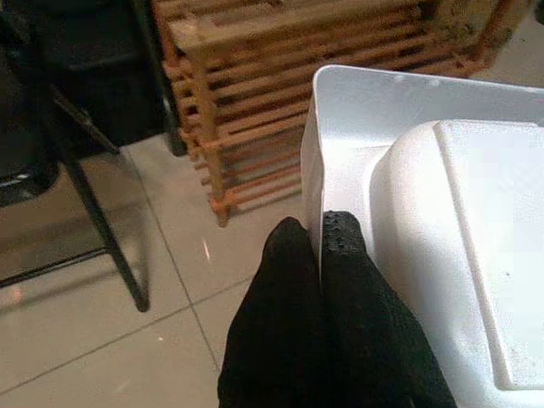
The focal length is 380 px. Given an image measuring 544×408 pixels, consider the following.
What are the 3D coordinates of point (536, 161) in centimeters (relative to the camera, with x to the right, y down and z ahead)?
(7.5, -1.2, 10.6)

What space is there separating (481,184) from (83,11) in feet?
3.31

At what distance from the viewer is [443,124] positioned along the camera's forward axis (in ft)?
0.35

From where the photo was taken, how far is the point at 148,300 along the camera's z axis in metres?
0.74

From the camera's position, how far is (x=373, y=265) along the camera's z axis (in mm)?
76

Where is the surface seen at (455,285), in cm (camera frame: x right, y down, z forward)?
(4.5, 2.0, 9.2)

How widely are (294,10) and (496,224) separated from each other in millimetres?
483

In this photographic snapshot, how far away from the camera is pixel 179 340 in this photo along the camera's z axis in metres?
0.71

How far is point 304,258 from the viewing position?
0.07 meters

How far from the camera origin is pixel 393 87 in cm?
11.1

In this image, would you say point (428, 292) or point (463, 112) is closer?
point (428, 292)

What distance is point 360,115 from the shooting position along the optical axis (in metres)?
0.12

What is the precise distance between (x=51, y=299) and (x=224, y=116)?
1.608ft

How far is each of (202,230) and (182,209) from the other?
0.240 feet

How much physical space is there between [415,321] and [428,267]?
33 mm

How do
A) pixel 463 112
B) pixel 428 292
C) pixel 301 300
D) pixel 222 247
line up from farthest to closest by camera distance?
pixel 222 247 > pixel 463 112 > pixel 428 292 > pixel 301 300

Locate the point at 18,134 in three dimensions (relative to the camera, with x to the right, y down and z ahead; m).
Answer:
(-0.322, -0.088, 0.482)

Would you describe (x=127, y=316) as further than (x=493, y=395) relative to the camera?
Yes

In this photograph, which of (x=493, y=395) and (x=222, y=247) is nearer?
(x=493, y=395)

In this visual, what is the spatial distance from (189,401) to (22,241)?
485mm

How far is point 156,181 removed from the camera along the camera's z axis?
88.9 cm

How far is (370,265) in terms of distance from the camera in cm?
7.5

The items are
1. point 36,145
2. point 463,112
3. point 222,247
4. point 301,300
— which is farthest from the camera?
point 222,247
